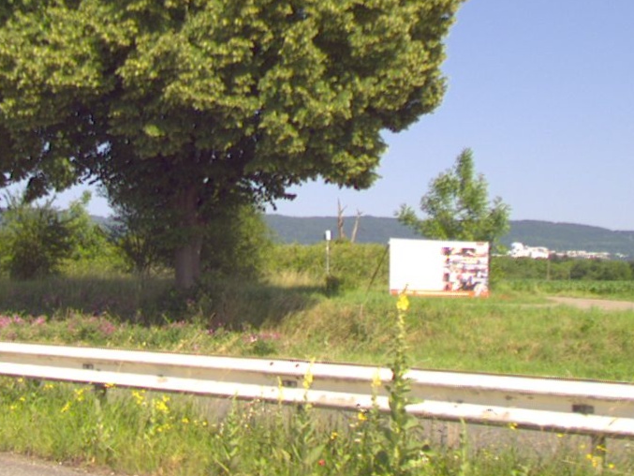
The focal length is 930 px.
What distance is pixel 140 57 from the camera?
19.8 metres

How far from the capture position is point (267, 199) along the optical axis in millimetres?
24351

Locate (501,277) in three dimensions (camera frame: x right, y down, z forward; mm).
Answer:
(7328, 1569, 40540)

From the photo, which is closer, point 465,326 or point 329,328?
point 465,326

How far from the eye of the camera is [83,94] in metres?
20.6

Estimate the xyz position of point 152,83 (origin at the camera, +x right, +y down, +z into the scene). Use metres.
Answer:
(-3.60, -3.31, 20.42)

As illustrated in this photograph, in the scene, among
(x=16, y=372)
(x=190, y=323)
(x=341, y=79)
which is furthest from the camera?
(x=190, y=323)

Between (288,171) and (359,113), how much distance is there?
1.91m

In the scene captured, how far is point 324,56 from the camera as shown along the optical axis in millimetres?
19692

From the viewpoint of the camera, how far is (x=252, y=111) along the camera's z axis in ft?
66.4

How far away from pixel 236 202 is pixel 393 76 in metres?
6.61

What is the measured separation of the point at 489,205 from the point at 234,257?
1115 centimetres

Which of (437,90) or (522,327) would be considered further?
(437,90)

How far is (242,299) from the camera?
25668mm

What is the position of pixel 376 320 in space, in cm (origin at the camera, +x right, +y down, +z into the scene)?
(139, 196, 2340)

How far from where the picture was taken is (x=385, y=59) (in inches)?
832

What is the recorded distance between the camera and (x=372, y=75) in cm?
2269

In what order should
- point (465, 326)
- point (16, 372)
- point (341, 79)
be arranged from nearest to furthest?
point (16, 372)
point (341, 79)
point (465, 326)

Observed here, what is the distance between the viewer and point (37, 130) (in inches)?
918

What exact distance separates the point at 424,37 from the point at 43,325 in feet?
38.1

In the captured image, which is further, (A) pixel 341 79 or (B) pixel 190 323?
(B) pixel 190 323

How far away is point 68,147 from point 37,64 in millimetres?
4711

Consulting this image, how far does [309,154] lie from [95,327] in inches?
253
